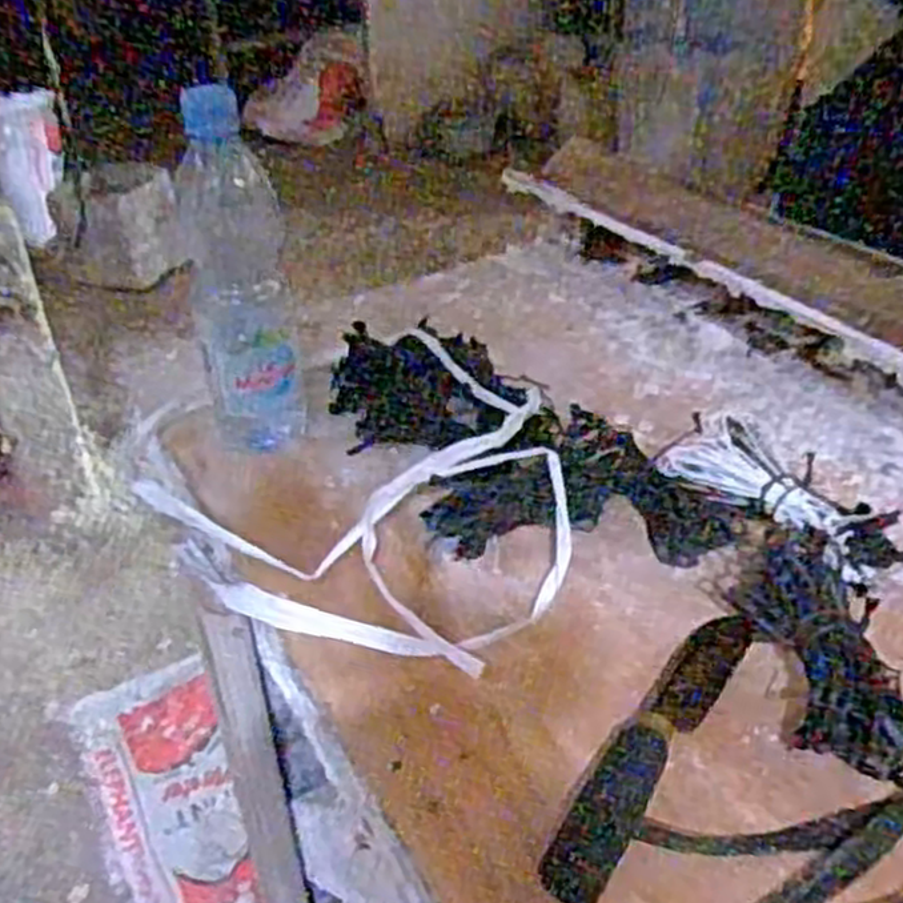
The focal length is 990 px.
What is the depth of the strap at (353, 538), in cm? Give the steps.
Edges: (132, 491), (567, 491)
Real size ≈ 27.8 cm
Size in the image = 567 - 132 = 435 px
Depth = focal length * real size / size in the image = 990 * 27.8 / 435 = 63.3 cm
